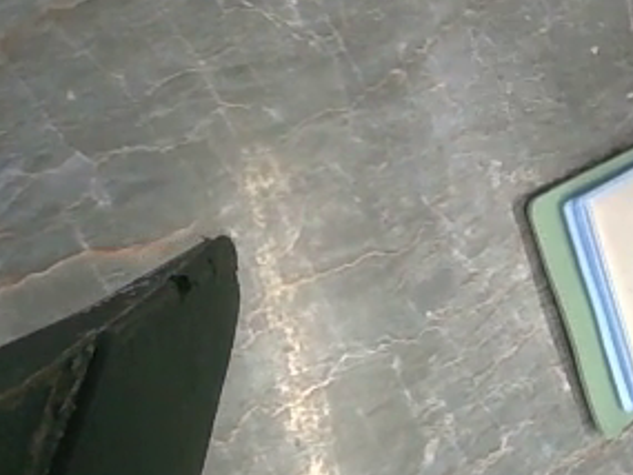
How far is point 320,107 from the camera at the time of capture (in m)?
0.290

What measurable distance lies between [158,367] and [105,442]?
0.016 m

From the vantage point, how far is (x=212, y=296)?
0.139m

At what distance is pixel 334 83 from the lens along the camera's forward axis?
0.291m

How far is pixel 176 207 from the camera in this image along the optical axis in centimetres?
27.7

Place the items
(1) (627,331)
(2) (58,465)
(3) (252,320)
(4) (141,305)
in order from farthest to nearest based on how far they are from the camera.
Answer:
(1) (627,331) > (3) (252,320) > (4) (141,305) > (2) (58,465)

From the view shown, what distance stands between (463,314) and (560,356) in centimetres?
4.9

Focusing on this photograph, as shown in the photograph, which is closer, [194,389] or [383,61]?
[194,389]

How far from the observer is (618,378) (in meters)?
0.339

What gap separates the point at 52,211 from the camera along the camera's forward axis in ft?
0.870

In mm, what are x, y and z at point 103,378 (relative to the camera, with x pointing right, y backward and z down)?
(-22, -101, 15)

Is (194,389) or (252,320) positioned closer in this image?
(194,389)

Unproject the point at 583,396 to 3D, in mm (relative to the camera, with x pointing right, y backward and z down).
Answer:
(106, -343, 64)

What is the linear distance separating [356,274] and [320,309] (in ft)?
0.055

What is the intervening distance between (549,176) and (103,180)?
0.529 feet

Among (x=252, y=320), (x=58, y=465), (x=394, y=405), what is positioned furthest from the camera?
(x=394, y=405)

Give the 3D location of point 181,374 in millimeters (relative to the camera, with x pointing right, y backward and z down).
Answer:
(-18, -125, 18)

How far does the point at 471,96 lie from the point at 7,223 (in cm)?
15.6

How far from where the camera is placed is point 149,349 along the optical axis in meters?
0.114

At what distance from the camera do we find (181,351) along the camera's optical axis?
12.5 cm

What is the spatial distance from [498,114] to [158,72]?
0.401ft

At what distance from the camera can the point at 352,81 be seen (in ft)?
0.960
